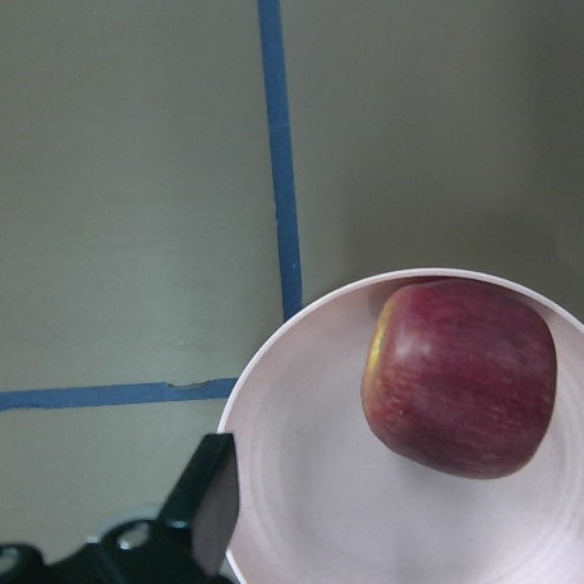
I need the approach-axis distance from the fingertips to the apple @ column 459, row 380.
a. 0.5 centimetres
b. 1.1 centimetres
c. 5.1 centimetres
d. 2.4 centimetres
c
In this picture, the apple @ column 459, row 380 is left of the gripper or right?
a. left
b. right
b
